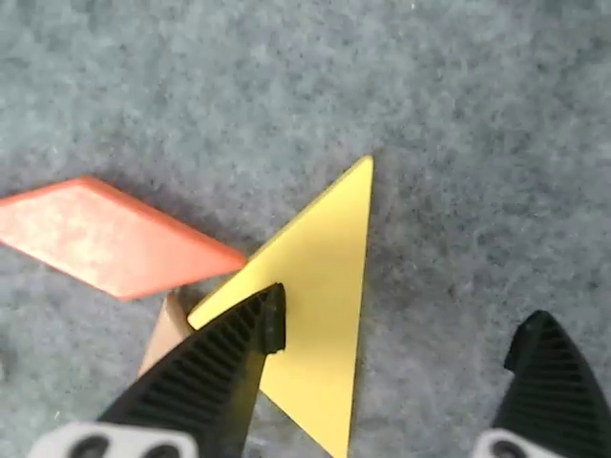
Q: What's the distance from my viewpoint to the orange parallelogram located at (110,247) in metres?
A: 0.120
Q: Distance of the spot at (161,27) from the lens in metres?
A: 0.116
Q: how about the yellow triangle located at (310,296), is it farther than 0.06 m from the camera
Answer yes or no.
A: Yes.
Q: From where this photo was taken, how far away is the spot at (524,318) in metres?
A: 0.139
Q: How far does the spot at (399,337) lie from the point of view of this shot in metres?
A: 0.139
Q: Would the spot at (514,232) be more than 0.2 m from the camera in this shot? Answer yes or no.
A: No.
